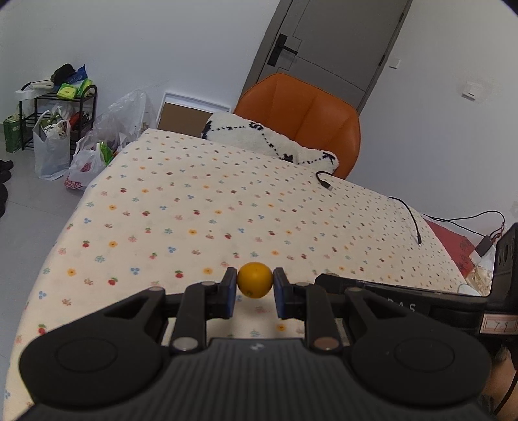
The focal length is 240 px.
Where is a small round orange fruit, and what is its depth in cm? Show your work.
Position in the image: (254, 275)
Edge pixels: (254, 262), (254, 298)
Size in the image = 298 - 262 = 36 px
Actual size ~ 2.3 cm
Distance from the camera = focal length * actual size / size in the image = 240 * 2.3 / 36 = 15.3 cm
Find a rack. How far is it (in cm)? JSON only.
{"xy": [87, 95], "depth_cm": 112.3}
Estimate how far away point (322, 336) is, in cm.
6.4
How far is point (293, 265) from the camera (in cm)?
25.0
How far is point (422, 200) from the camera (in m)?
1.029
